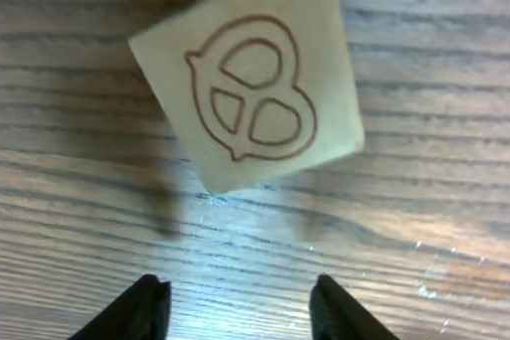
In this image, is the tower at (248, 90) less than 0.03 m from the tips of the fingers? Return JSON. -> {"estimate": false}
